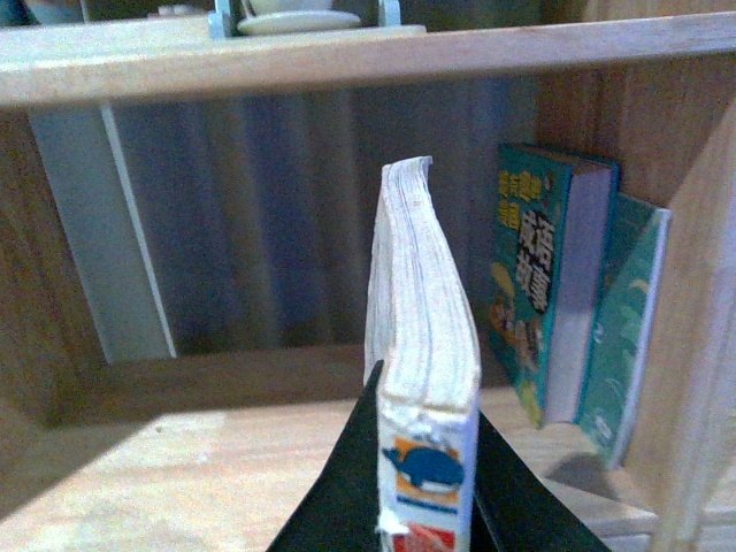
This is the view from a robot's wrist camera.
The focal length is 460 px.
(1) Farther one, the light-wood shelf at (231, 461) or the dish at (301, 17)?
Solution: the light-wood shelf
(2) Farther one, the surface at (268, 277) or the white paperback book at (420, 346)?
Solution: the surface at (268, 277)
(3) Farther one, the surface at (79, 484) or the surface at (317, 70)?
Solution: the surface at (79, 484)
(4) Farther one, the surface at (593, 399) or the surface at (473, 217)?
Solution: the surface at (473, 217)
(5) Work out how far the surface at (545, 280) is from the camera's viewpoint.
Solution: ~385 mm
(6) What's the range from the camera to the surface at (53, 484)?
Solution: ~428 mm
